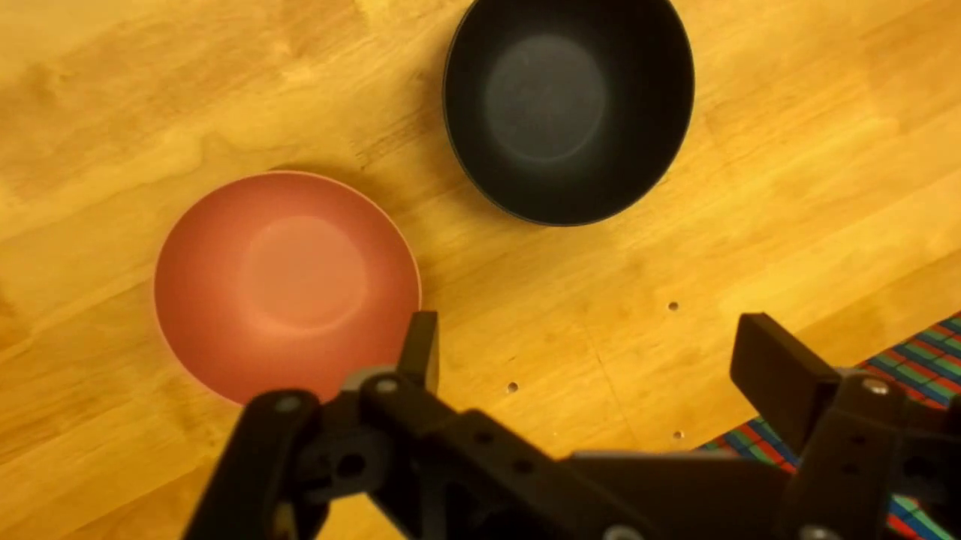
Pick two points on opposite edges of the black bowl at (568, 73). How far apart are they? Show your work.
Actual size ≈ 16.7 cm
Edges: (444, 112), (691, 112)
Size in pixels = 691 - 444 = 247 px
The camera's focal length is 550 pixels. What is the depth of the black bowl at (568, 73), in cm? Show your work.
Depth = focal length · actual size / size in pixels = 550 · 16.7 / 247 = 37.2 cm
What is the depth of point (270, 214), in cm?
40.1
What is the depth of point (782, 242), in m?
0.489
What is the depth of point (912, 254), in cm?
51.4
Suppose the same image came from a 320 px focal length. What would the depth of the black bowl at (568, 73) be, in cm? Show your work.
Depth = focal length · actual size / size in pixels = 320 · 16.7 / 247 = 21.6 cm
